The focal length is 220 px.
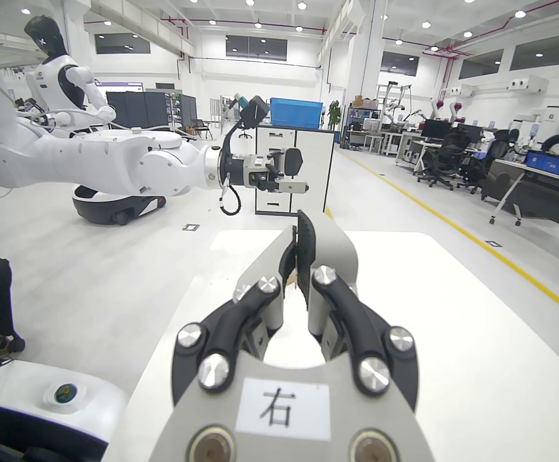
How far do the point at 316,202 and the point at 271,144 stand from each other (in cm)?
71.2

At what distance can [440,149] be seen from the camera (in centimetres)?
366.4

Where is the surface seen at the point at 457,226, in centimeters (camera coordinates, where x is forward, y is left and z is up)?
(228.4, -197.6, 5.1)

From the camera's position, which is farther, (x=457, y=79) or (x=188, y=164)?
(x=457, y=79)

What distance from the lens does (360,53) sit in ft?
14.815

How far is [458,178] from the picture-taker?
3.992m

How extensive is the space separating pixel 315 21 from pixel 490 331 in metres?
8.106

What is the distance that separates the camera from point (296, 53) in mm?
5972

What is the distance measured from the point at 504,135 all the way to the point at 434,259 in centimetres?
414.2

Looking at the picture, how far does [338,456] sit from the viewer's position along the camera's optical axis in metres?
0.048

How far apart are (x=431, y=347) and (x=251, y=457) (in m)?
0.355

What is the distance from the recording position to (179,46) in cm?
572.4

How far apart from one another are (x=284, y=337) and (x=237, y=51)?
790.5cm

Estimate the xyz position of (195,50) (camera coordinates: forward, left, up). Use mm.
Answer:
(5918, 2443, 5254)

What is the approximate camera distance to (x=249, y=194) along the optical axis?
8.941 ft

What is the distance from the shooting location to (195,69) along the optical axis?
6054mm

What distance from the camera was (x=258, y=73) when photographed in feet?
20.005

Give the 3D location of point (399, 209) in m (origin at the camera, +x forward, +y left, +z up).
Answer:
(2.720, -1.539, 0.287)

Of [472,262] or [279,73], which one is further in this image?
[279,73]

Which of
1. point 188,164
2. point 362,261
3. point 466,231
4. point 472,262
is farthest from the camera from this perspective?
point 466,231

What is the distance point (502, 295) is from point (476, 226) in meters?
1.252

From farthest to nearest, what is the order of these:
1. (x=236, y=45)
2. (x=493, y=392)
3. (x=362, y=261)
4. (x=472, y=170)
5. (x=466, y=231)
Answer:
1. (x=236, y=45)
2. (x=472, y=170)
3. (x=466, y=231)
4. (x=362, y=261)
5. (x=493, y=392)

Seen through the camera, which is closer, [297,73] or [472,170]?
[472,170]
